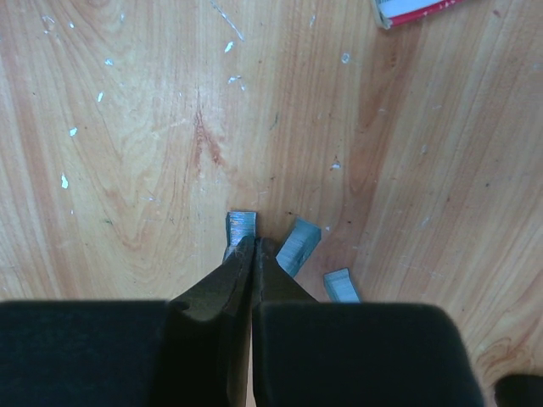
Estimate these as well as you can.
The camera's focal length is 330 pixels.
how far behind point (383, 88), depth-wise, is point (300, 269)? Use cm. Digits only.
4

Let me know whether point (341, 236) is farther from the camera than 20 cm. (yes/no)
no

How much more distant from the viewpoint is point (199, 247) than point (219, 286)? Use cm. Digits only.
7

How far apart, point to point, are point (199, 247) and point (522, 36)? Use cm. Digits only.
15

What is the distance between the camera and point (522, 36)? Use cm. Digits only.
10

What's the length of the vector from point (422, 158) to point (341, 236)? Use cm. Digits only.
5

